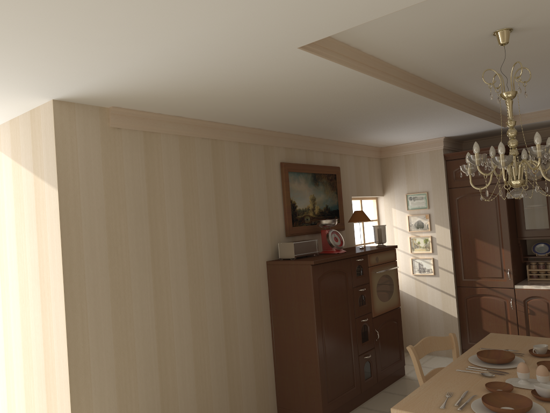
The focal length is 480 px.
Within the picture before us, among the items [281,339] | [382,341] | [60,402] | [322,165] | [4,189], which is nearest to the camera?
[60,402]

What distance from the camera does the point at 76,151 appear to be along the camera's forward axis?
290cm

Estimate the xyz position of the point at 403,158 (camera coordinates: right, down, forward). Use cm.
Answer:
(154, -57, 573)

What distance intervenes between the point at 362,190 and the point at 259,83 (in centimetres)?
298

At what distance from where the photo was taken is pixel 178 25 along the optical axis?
1.92 meters

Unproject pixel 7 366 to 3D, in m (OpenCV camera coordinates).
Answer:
(-1.88, 1.12, 3.34)

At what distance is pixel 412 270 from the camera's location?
5.68 meters

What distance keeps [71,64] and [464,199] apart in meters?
4.37

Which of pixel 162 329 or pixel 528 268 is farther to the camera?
pixel 528 268

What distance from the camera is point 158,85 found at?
2.70 metres

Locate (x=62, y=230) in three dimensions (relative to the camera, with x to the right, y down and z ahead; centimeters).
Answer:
(-125, 14, 280)

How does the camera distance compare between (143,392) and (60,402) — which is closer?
(60,402)

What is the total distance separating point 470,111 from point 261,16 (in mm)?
2885

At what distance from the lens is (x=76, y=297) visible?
9.27 ft

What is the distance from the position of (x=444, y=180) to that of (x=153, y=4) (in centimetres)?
440

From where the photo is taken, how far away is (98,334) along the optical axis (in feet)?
9.56

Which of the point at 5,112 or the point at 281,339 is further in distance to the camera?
the point at 281,339

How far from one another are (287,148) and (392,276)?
1709 millimetres

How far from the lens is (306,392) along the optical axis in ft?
12.8

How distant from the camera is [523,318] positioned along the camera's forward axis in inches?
195

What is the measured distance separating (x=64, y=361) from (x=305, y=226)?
8.06 ft

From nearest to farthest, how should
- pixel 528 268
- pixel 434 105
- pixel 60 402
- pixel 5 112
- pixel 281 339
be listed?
pixel 60 402
pixel 5 112
pixel 434 105
pixel 281 339
pixel 528 268

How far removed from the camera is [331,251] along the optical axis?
175 inches
